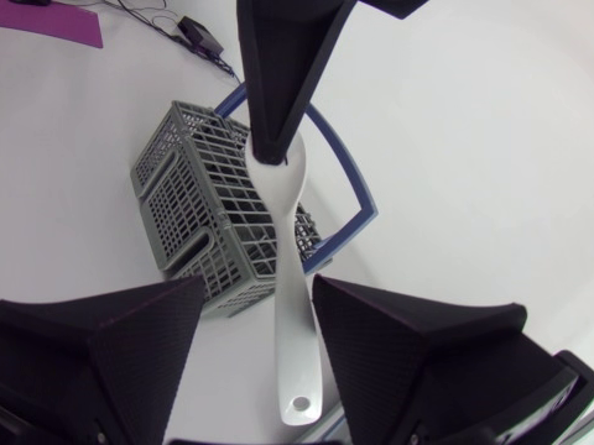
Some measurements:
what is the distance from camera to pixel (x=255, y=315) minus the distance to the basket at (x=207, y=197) 120 mm
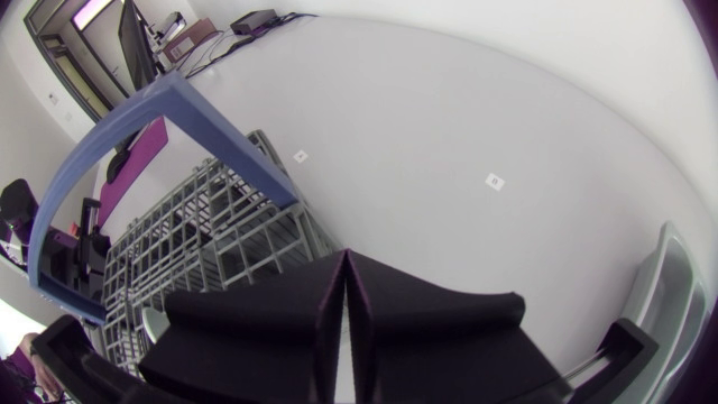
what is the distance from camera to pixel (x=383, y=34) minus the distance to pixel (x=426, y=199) 225 mm
